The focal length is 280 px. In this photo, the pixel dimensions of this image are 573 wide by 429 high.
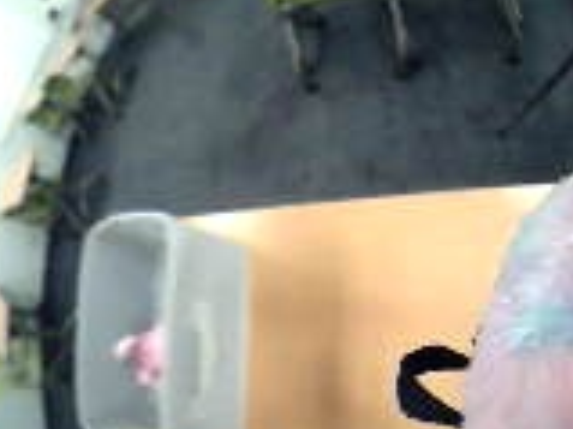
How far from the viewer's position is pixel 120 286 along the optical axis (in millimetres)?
417

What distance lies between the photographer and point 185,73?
1.826m

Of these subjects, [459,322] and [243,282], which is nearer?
[459,322]

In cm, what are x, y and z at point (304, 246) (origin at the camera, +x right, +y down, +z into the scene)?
(2.6, 4.5, 39.3)

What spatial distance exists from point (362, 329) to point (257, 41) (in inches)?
69.99

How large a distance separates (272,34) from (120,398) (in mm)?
1879

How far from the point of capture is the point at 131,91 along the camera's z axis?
6.954 feet

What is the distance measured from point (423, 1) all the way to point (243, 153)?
49.27 inches

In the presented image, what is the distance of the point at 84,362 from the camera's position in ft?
1.120

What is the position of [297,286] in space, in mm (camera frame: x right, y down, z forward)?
(17, 99, 384)

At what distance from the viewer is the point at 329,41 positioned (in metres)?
1.343

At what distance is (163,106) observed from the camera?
1.821 metres

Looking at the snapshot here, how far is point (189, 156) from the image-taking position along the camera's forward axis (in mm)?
1556

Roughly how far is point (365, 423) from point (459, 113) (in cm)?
110.6

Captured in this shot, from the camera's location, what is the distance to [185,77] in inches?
71.46

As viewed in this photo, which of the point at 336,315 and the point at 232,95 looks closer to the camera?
the point at 336,315

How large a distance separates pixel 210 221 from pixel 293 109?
1022 mm

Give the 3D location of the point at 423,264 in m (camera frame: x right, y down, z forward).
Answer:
(0.166, 0.061, 0.326)

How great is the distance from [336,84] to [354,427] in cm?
130.6

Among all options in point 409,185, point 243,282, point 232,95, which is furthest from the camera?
point 232,95

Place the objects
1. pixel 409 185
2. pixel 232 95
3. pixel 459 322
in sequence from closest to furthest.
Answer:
1. pixel 459 322
2. pixel 409 185
3. pixel 232 95

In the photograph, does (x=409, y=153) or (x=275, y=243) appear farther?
(x=409, y=153)

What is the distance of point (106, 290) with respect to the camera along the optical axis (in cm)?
39.4
